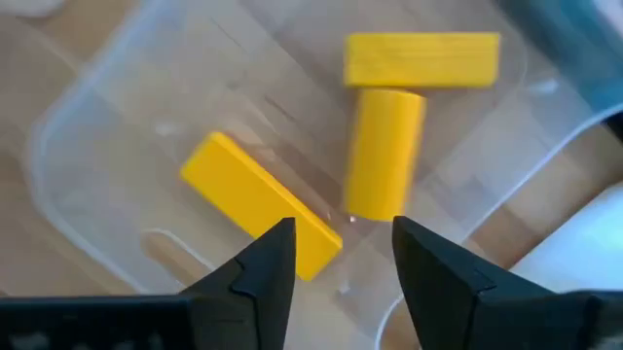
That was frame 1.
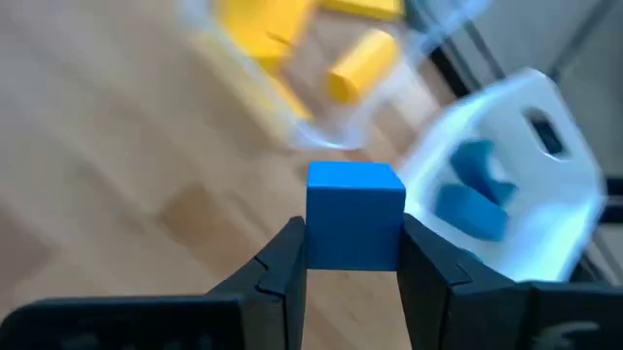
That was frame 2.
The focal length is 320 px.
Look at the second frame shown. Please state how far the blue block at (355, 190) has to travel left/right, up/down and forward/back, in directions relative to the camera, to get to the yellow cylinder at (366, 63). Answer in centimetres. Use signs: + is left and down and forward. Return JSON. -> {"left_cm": -2.7, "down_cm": -9.1, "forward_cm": 14.6}
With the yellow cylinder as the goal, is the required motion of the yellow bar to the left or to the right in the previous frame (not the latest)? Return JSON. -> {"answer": "right"}
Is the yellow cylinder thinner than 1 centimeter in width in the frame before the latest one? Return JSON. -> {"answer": false}
